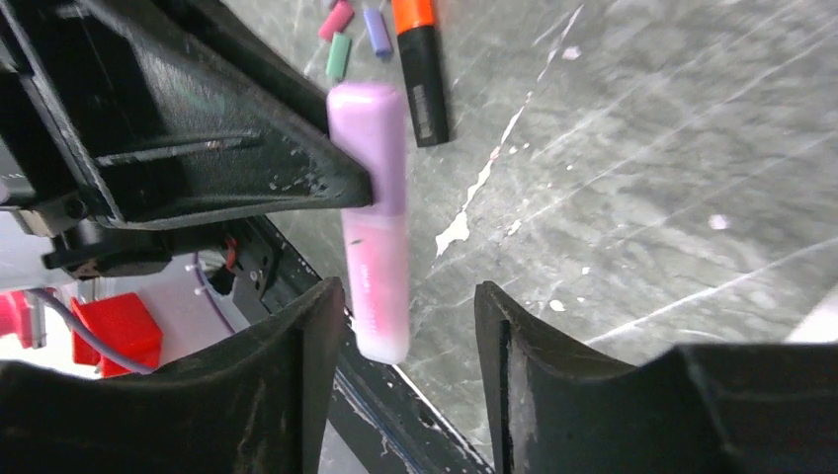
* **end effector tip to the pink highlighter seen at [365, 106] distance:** 6.3 centimeters.
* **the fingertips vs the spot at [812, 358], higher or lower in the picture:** Higher.
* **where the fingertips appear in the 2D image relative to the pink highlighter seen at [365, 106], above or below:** Below.
